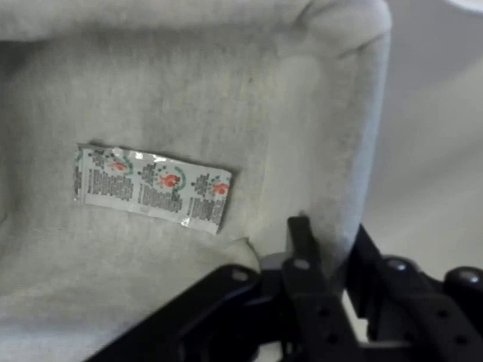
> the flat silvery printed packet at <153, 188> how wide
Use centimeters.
4 cm
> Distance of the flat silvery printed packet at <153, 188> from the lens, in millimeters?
235 mm
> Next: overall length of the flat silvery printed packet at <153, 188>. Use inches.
3 in
